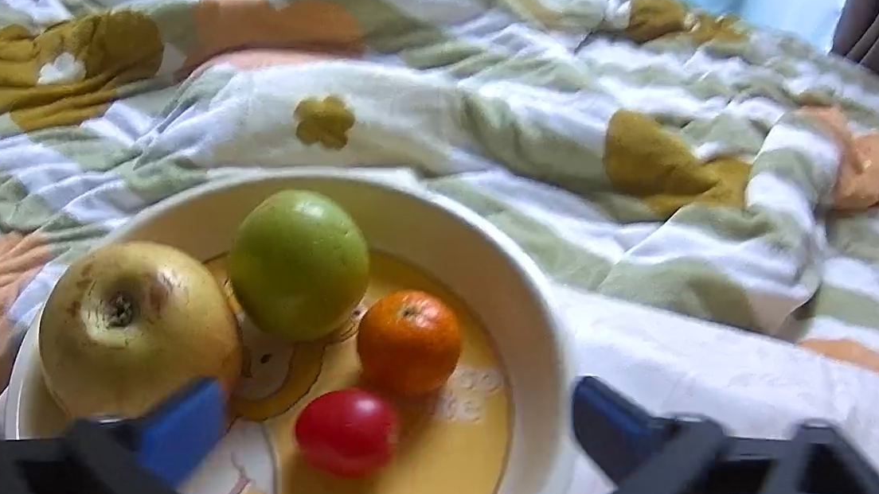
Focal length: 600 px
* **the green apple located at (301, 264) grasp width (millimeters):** 50
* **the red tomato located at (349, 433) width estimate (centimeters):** 3.2
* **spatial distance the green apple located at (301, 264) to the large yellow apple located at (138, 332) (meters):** 0.061
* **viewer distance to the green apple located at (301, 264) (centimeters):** 19.9
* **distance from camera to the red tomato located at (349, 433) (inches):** 6.8
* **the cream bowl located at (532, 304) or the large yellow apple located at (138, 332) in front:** large yellow apple
